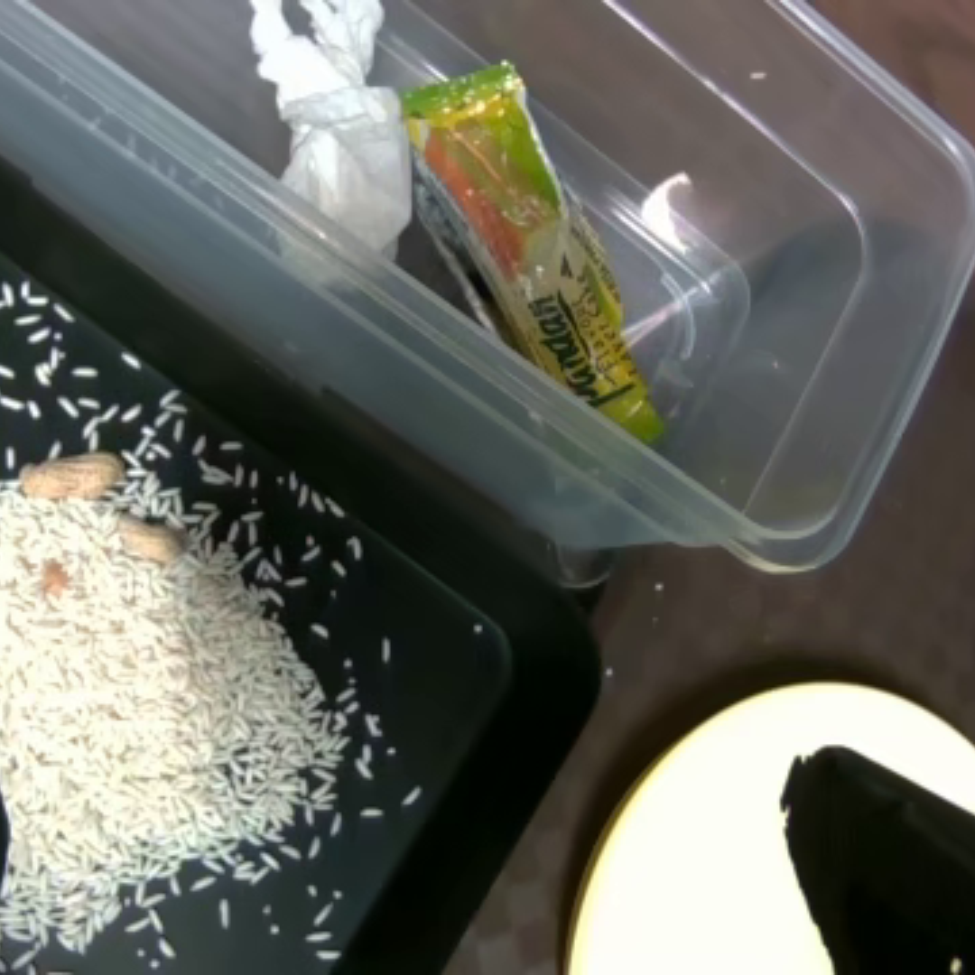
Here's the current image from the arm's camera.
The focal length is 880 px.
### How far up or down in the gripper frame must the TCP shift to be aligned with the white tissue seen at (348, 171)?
Up by 4.3 centimeters.

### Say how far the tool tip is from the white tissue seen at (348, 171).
~20.0 centimeters.

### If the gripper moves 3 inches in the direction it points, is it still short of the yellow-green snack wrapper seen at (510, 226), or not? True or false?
True.

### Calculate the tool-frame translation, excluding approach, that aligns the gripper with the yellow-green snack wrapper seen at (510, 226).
Right by 3.9 centimeters; up by 2.5 centimeters.

